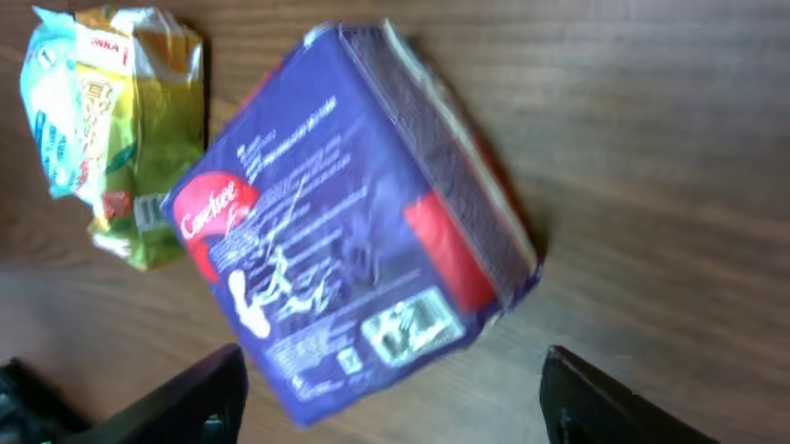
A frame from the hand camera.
Operator: relative to the barcode at pixel (149, 217), is the purple packet at pixel (343, 220) left or right in the picture?
(A) left
(B) right
Robot: (B) right
Operator: The barcode at pixel (149, 217) stays put; to reach it, must the purple packet at pixel (343, 220) move farther from the camera or closer to it?
(A) farther
(B) closer
Robot: (A) farther
